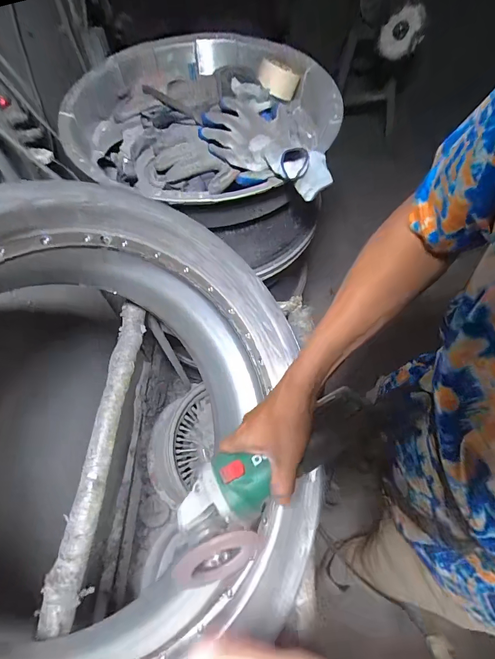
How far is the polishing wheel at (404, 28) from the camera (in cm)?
128.5
